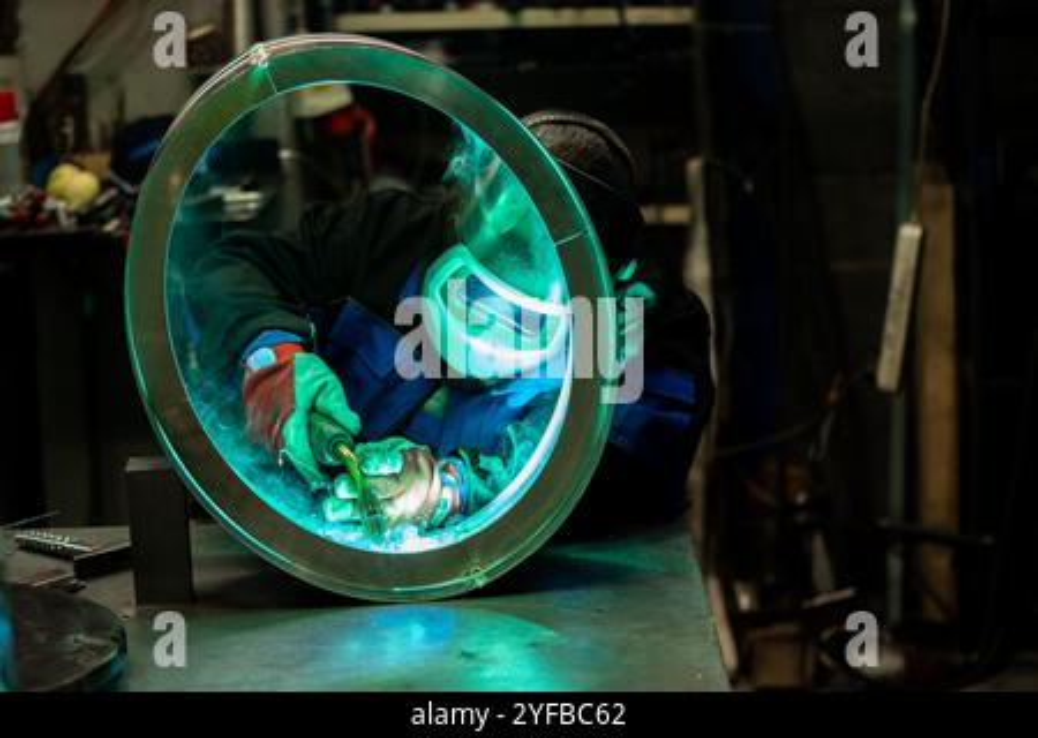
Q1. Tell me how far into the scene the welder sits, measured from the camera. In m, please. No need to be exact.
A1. 3.1

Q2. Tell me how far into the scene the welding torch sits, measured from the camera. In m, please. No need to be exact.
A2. 2.9

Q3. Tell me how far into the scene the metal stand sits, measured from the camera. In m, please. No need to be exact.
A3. 2.9

